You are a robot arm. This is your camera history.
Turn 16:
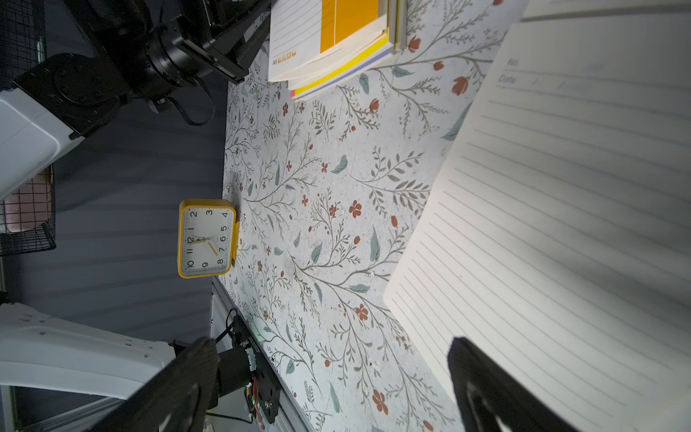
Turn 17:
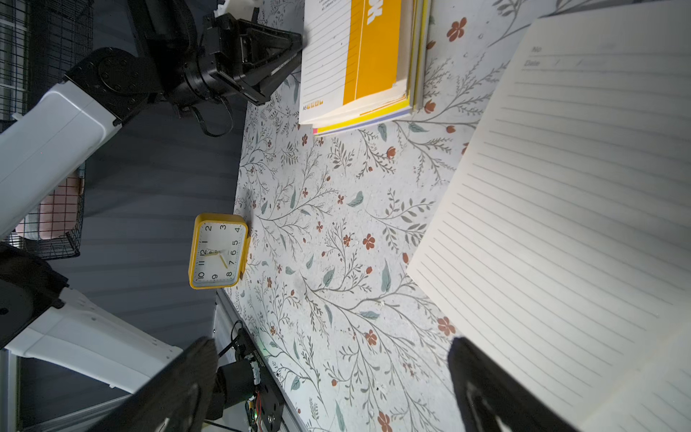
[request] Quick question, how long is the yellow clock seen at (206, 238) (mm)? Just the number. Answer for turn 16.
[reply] 153
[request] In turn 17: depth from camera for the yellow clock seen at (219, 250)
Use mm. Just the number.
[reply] 510
